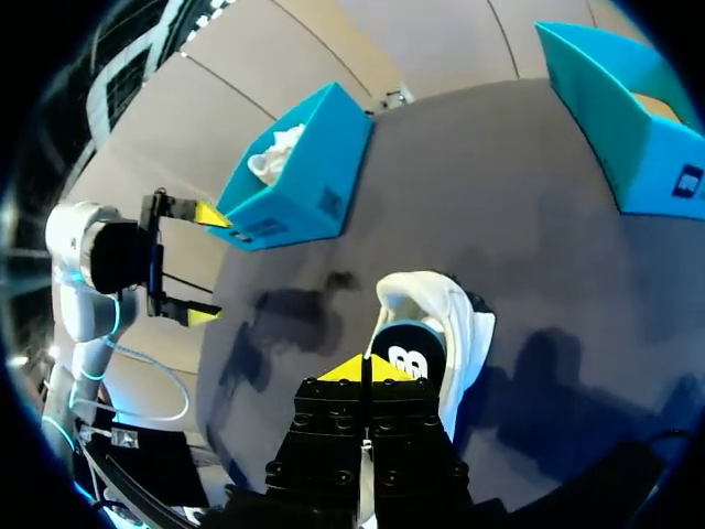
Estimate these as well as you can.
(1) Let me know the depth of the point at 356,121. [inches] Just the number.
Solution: 16.0
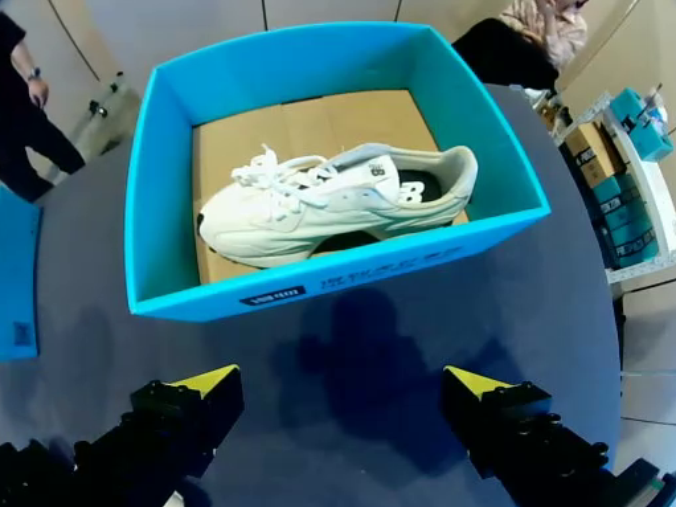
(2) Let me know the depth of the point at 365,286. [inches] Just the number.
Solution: 12.6
